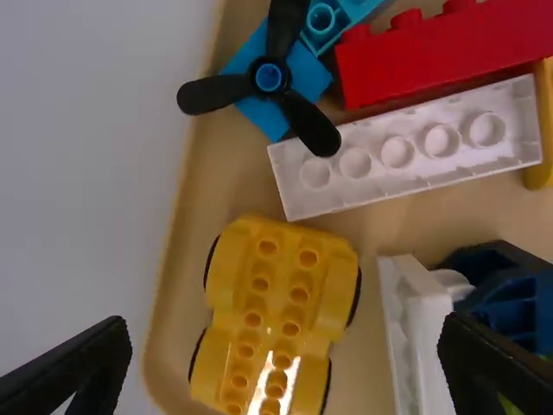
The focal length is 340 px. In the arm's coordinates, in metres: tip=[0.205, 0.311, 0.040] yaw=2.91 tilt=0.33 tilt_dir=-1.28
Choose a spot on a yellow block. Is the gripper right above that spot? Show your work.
Yellow block: at (281, 285)
Going straight down, the gripper lands at: (303, 279)
Gap right in the image ≈ -0.009 m
Gap up in the image ≈ -0.003 m
Image right, in the arm's axes = (cos(yaw), sin(yaw)) = (cos(2.91), sin(2.91)) = (-0.973, 0.230)
Image up, in the arm's axes = (-sin(yaw), cos(yaw)) = (-0.230, -0.973)
Move = gap right · image right + gap up · image up = -0.009 · (-0.973, 0.230) + (-0.003) · (-0.230, -0.973) = (0.009, 0.001) m
Goal = tip + move = (0.205, 0.311) + (0.009, 0.001) = (0.214, 0.312) m
Length of the move = √(0.009² + 0.001²) = 0.009 m
Lined up (within 0.02 m)? 0.009 < 0.02, so yes
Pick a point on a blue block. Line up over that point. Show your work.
Blue block: at (312, 78)
Going straight down, the gripper lands at: (303, 279)
Gap right in the image ≈ 0.003 m
Gap up in the image ≈ 0.077 m
Image right, in the arm's axes = (cos(yaw), sin(yaw)) = (cos(2.91), sin(2.91)) = (-0.973, 0.230)
Image up, in the arm's axes = (-sin(yaw), cos(yaw)) = (-0.230, -0.973)
Move = gap right · image right + gap up · image up = 0.003 · (-0.973, 0.230) + 0.077 · (-0.230, -0.973) = (-0.021, -0.074) m
Goal = tip + move = (0.205, 0.311) + (-0.021, -0.074) = (0.184, 0.237) m
Length of the move = √((-0.021)² + (-0.074)²) = 0.077 m
Lined up before moving (within 0.02 m)? 0.077 ≥ 0.02, so no
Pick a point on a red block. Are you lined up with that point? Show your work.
Red block: at (477, 39)
Going straight down, the gripper lands at: (303, 279)
Gap right in the image ≈ 0.054 m
Gap up in the image ≈ 0.084 m
Image right, in the arm's axes = (cos(yaw), sin(yaw)) = (cos(2.91), sin(2.91)) = (-0.973, 0.230)
Image up, in the arm's axes = (-sin(yaw), cos(yaw)) = (-0.230, -0.973)
Move = gap right · image right + gap up · image up = 0.054 · (-0.973, 0.230) + 0.084 · (-0.230, -0.973) = (-0.072, -0.069) m
Goal = tip + move = (0.205, 0.311) + (-0.072, -0.069) = (0.133, 0.242) m
Length of the move = √((-0.072)² + (-0.069)²) = 0.100 m
Lined up (within 0.02 m)? 0.100 ≥ 0.02, so no
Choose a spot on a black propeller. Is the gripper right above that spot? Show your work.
Black propeller: at (268, 78)
Going straight down, the gripper lands at: (303, 279)
Gap right in the image ≈ -0.011 m
Gap up in the image ≈ 0.076 m
Image right, in the arm's axes = (cos(yaw), sin(yaw)) = (cos(2.91), sin(2.91)) = (-0.973, 0.230)
Image up, in the arm's axes = (-sin(yaw), cos(yaw)) = (-0.230, -0.973)
Move = gap right · image right + gap up · image up = -0.011 · (-0.973, 0.230) + 0.076 · (-0.230, -0.973) = (-0.007, -0.076) m
Goal = tip + move = (0.205, 0.311) + (-0.007, -0.076) = (0.198, 0.235) m
Length of the move = √((-0.007)² + (-0.076)²) = 0.076 m
Lined up (within 0.02 m)? 0.076 ≥ 0.02, so no
